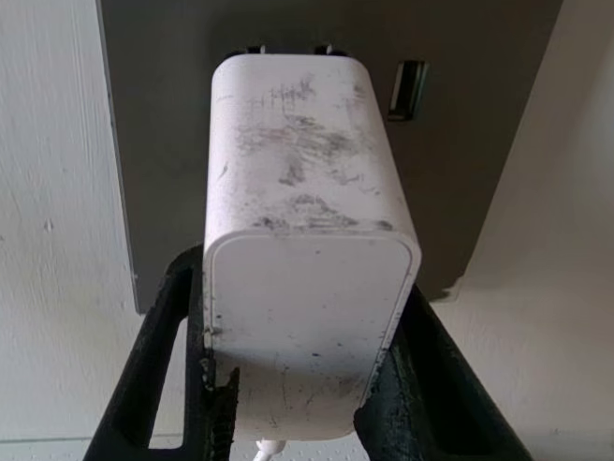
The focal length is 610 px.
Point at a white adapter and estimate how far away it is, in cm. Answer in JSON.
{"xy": [312, 254], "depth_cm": 8.3}
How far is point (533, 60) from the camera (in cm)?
12.1
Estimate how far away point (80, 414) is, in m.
0.202
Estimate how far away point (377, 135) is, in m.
0.097
